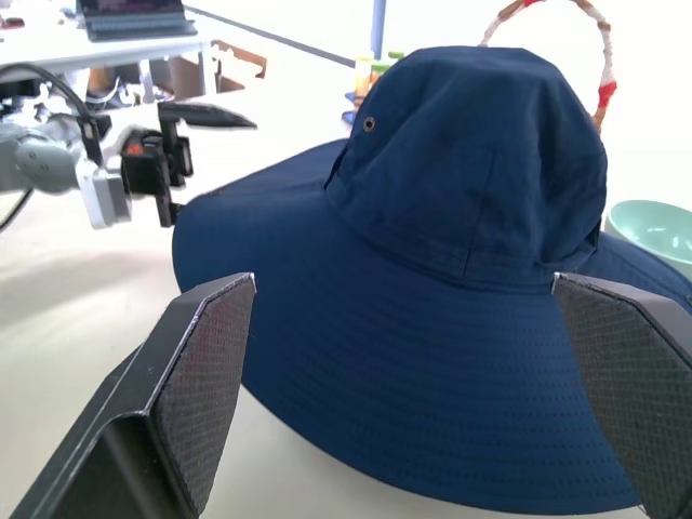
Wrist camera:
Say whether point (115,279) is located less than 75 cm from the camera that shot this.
yes

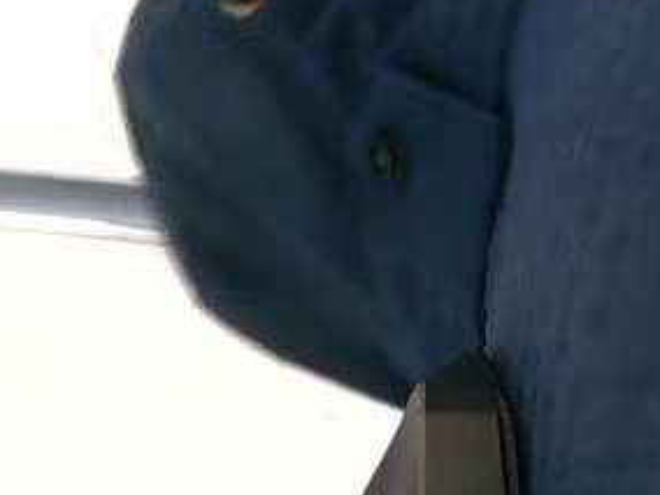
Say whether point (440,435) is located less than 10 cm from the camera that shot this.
yes

